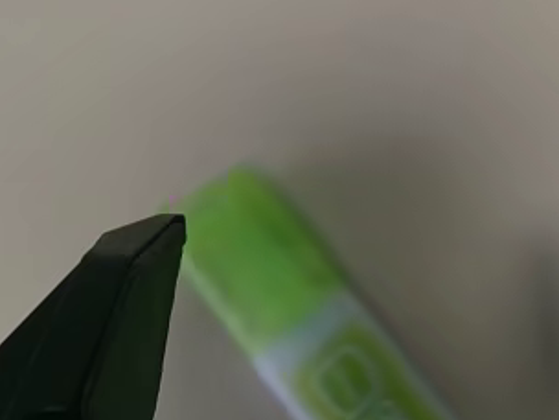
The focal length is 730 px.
the depth at the green stick seen at (337, 373)?
136 mm.
What depth would a depth sensor at the camera report for the spot at pixel (83, 269)?
103 mm.
Who's farther from the camera here, the spot at pixel (497, 115) or the spot at pixel (166, 221)?
The spot at pixel (497, 115).
Out of the spot at pixel (453, 203) and the spot at pixel (383, 387), which one is the farther away?
The spot at pixel (453, 203).
I want to know how far the spot at pixel (89, 172) is from the camera.
172 mm.
How much distance separates the camera from the spot at pixel (526, 96)?
157 mm.
